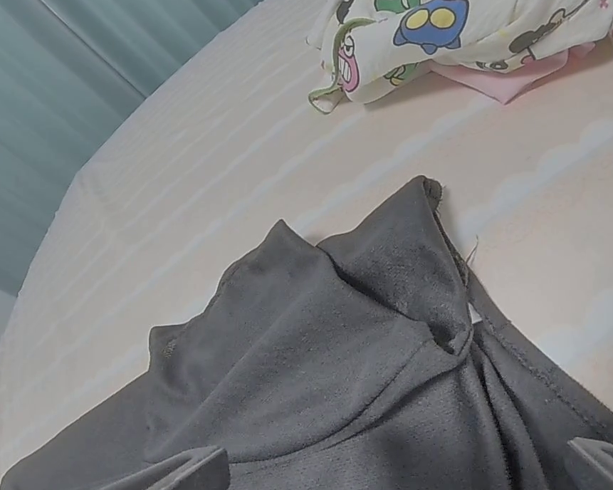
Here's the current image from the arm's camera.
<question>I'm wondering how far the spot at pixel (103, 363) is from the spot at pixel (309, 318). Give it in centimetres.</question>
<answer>28.2 centimetres</answer>
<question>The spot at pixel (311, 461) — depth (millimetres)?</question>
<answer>140 millimetres</answer>
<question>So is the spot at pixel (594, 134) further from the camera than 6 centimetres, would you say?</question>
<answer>yes</answer>
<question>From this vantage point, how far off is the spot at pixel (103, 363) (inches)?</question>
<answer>13.5 inches</answer>
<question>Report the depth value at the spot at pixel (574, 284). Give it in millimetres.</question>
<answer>122 millimetres</answer>
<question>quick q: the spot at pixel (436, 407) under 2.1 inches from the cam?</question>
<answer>no</answer>
